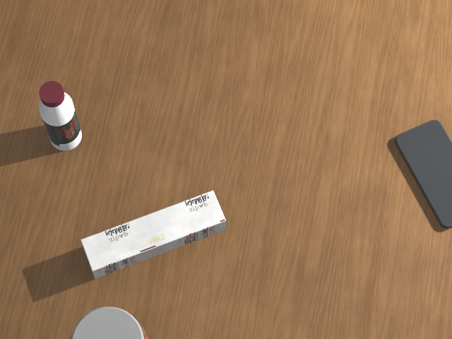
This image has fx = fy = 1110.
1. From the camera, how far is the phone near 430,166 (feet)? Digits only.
4.8
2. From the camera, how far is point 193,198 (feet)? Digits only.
4.7
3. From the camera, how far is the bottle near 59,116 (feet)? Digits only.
4.5
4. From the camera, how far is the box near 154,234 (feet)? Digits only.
4.6
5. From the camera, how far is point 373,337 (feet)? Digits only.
4.6
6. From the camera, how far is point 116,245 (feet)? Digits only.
4.6
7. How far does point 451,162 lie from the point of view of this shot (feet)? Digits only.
4.8
